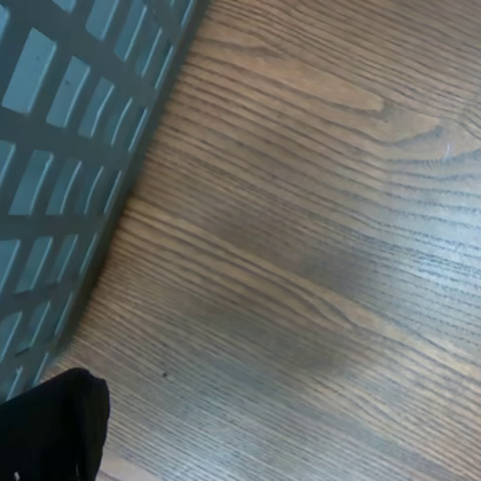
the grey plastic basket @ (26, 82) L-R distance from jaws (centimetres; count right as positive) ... -8.9
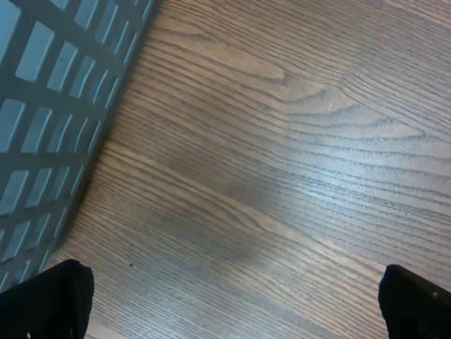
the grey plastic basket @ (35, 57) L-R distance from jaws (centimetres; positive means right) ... -9.0
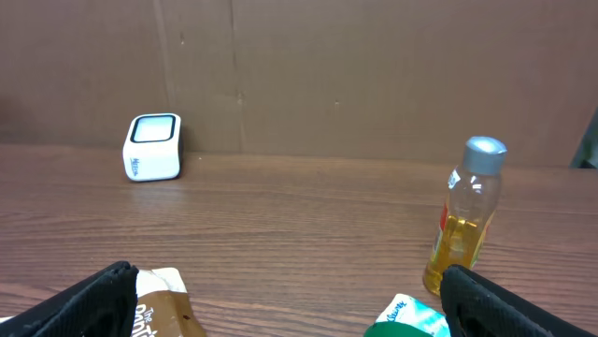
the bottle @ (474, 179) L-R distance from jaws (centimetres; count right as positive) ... 15.5
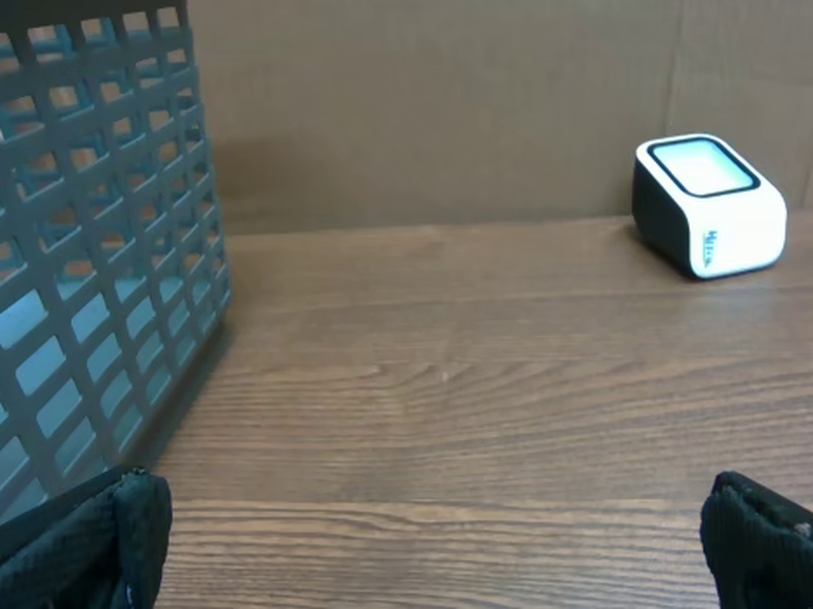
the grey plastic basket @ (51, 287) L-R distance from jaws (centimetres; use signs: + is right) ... -15.7
